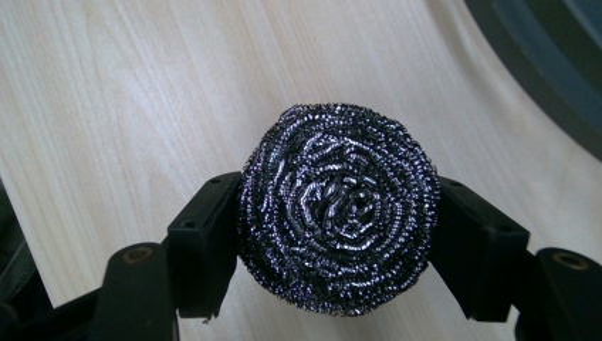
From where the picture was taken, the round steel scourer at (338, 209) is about 0.078 m away.
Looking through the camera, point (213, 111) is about 0.145 m away.
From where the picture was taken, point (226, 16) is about 0.145 m away.
